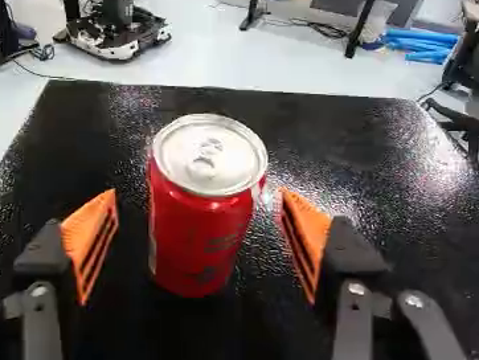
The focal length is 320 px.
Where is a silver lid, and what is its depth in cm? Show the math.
Position in the image: (207, 154)
Edges: (154, 155), (266, 155)
Apparent span = 266 - 154 = 112 px
Real span: about 5.6 cm
Depth = focal length * real span / apparent span = 320 * 5.6 / 112 = 16.0 cm
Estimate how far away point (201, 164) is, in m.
0.15
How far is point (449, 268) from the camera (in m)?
0.23
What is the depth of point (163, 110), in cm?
35.1
